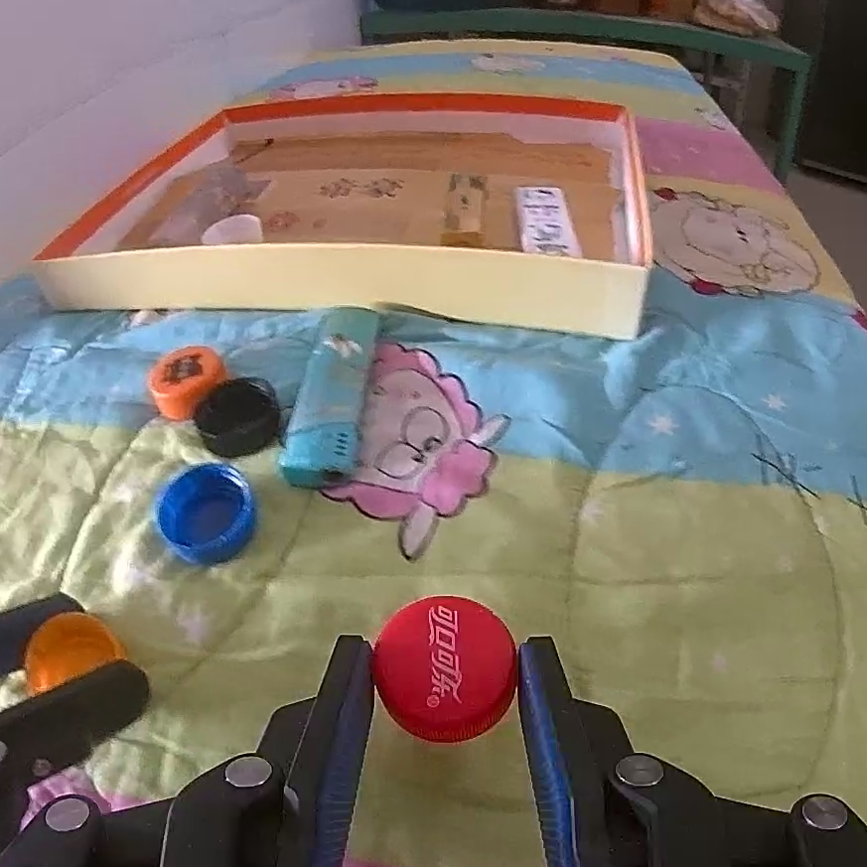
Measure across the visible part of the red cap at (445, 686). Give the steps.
Real size: about 3.0 cm
Endpoints: (445, 596), (445, 745)
Size in the image = 745 - 596 = 149 px
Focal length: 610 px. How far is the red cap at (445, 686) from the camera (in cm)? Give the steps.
Distance = focal length * real size / size in the image = 610 * 3.0 / 149 = 12.3 cm
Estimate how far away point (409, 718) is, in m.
0.112
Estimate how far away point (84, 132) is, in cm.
35.1
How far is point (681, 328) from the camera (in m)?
0.231
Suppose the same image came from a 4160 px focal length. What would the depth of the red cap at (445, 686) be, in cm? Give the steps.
Distance = focal length * real size / size in the image = 4160 * 3.0 / 149 = 83.8 cm
